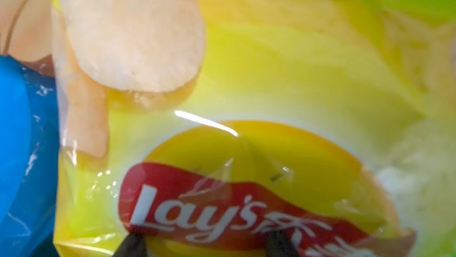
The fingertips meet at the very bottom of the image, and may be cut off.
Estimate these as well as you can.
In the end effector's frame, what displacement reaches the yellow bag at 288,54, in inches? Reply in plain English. Shift 0.8 inches to the right, 2.5 inches up and 0.2 inches forward.
